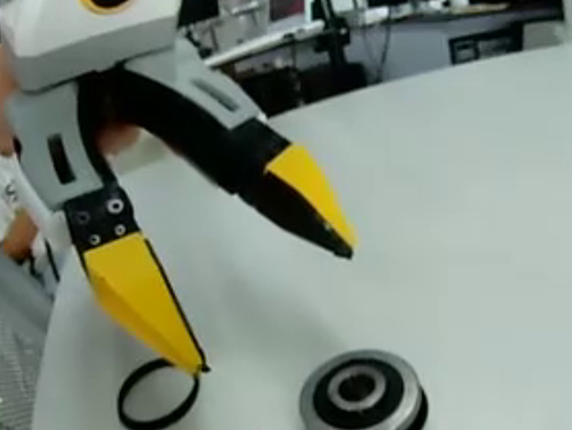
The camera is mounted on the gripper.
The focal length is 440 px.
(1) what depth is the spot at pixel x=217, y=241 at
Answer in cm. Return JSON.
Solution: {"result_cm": 31.3}
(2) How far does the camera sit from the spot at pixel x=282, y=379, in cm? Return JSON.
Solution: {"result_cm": 17.7}
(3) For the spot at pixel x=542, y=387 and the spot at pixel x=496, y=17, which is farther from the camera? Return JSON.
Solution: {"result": "spot at pixel x=496, y=17"}
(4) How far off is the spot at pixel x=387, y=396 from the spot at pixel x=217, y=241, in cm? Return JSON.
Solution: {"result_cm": 20.4}
